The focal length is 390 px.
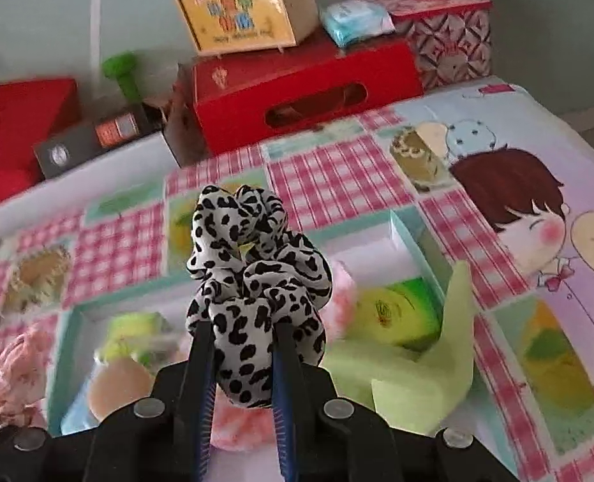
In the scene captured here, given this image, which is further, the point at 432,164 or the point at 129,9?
the point at 129,9

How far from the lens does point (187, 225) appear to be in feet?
1.295

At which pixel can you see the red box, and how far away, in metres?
[302, 94], 0.525 metres

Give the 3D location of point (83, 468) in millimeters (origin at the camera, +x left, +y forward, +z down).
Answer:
(41, 62, 47)

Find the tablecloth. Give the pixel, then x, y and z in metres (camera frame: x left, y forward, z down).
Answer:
[570, 266], at (-0.211, 0.246, 0.020)

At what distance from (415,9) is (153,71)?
1.694 ft

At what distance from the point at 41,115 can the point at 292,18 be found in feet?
1.488

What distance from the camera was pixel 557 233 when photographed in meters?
0.271

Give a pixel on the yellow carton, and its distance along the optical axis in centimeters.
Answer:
(244,7), 52.9 centimeters

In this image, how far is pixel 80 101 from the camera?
70.6cm

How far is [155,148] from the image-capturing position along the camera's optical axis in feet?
1.624

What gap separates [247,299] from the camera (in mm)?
119

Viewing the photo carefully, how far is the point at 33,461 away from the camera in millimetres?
55

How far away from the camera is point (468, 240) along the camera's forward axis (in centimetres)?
30.2

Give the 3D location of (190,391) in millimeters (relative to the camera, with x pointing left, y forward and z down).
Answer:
(24, 86, 36)

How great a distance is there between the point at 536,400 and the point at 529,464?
0.042m

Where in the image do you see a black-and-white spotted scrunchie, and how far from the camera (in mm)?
[254, 291], 124 mm

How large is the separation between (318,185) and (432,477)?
33.9 cm

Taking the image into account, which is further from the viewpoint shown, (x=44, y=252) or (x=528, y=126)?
(x=44, y=252)

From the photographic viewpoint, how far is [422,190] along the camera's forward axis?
1.151ft

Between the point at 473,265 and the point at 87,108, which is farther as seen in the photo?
the point at 87,108
